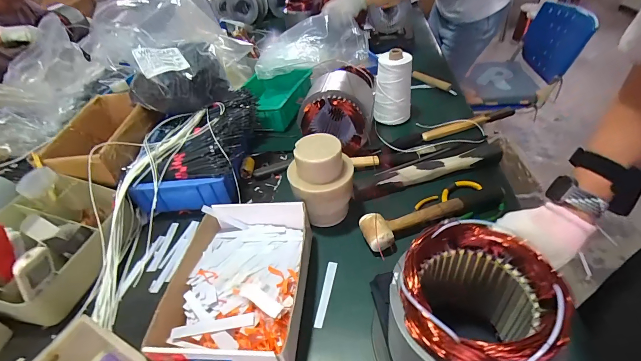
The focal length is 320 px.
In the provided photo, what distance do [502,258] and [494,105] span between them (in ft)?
4.400

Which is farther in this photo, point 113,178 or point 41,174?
point 113,178

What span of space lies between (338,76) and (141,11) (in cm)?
45.2

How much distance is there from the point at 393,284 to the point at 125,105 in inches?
32.86

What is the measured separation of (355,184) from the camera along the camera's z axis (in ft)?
2.001

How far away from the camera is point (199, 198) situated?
0.653 m

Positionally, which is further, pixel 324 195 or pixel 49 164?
pixel 49 164

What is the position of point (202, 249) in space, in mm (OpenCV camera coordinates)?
(-196, 115, 538)

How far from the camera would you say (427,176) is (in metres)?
0.650

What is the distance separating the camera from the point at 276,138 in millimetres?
850

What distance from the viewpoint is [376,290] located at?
0.474 metres

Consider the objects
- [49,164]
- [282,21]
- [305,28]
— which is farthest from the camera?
[282,21]

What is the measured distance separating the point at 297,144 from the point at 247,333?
291 millimetres

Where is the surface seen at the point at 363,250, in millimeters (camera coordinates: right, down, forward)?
(73, 119, 550)

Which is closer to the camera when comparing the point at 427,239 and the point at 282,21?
the point at 427,239

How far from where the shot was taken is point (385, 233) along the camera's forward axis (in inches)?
20.32

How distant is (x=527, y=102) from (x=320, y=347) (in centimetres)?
147.8

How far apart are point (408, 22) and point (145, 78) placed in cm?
101.7

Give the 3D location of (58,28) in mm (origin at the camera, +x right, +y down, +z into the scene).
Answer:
(-847, -490, 1048)

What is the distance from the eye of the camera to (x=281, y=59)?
3.140 feet

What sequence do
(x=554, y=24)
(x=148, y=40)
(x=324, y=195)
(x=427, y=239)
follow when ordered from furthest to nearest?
1. (x=554, y=24)
2. (x=148, y=40)
3. (x=324, y=195)
4. (x=427, y=239)

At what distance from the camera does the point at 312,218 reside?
577 millimetres

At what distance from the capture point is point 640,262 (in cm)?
50.6
